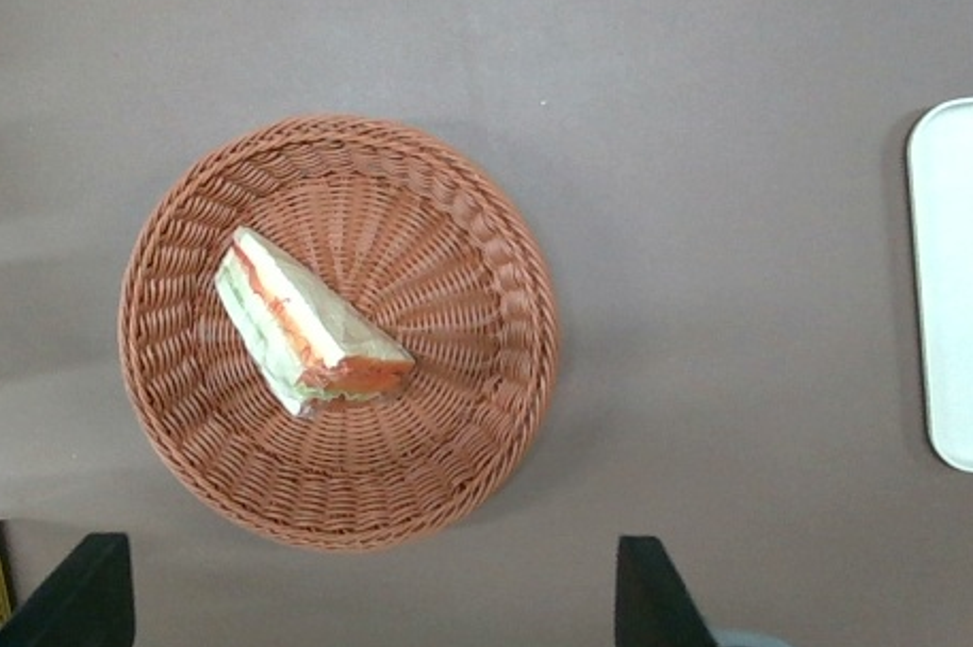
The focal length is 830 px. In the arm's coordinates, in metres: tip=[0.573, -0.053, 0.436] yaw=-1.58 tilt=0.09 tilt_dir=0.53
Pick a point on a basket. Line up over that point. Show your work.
Basket: at (367, 198)
Going straight down, the gripper lands at: (449, 304)
Offset right in the image ≈ -0.056 m
Offset up in the image ≈ 0.074 m
Image right, in the arm's axes = (cos(yaw), sin(yaw)) = (cos(-1.58), sin(-1.58)) = (-0.009, -1.000)
Image up, in the arm's axes = (-sin(yaw), cos(yaw)) = (1.000, -0.009)
Move = offset right * image right + offset up * image up = -0.056 * (-0.009, -1.000) + 0.074 * (1.000, -0.009) = (0.075, 0.055) m
New position = tip + move = (0.573, -0.053) + (0.075, 0.055) = (0.648, 0.002) m
Distance to move = sqrt(0.075^2 + 0.055^2) = 0.093 m
Lined up before the move (within 0.02 m)? 0.093 >= 0.02, so no
